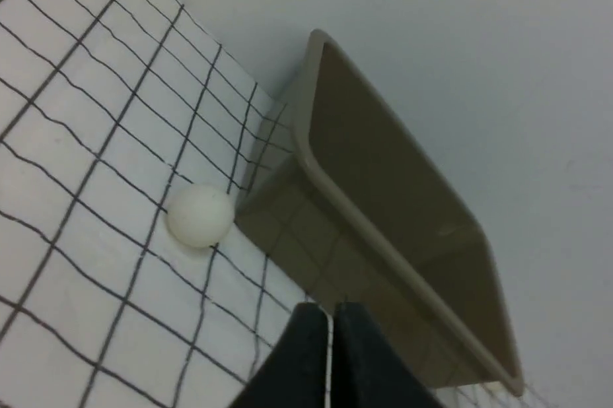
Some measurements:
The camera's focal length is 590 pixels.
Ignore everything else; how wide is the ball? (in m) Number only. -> 0.04
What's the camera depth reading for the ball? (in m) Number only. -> 0.35
